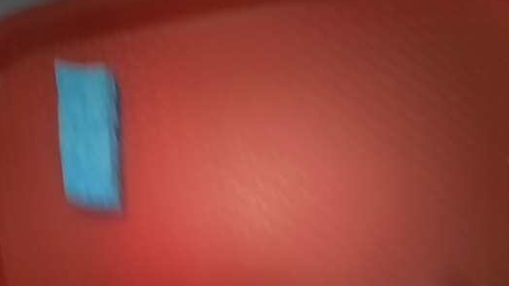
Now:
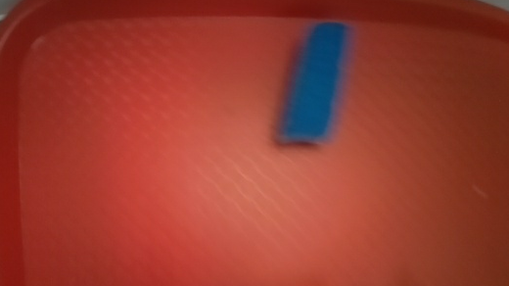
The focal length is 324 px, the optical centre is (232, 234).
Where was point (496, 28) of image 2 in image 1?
out of view
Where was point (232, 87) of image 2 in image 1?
[213, 94]
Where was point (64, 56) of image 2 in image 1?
[25, 93]
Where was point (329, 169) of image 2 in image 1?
[339, 168]
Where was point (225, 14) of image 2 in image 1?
[193, 15]
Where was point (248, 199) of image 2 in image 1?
[251, 216]
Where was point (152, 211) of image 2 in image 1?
[145, 247]
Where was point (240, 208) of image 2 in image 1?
[244, 228]
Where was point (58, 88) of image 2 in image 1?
[24, 129]
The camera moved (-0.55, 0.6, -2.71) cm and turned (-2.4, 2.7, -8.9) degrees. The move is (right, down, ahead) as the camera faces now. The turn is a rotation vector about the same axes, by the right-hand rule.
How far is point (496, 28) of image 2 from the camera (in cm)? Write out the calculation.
Same point in image 1: out of view, so can't triangulate
Estimated depth: about 19.4 cm
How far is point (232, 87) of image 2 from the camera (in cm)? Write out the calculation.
Same point in image 1: (213, 94)
Lens distortion: small
Without the rotation = (213, 94) rotated by (2.4, -2.7, 8.9) degrees = (221, 75)
Parallax in y = 75 - 87 = -12 px
Pixels from centre = 75 - 234 = -159 px
Depth = (focal length * move down - pixels from centre * move ahead) / parallax = (324 * 0.6 - (-159) * (-2.71)) / (-12) = (194.4 - 430.89) / (-12) = -236.49 / (-12) = 19.7 cm
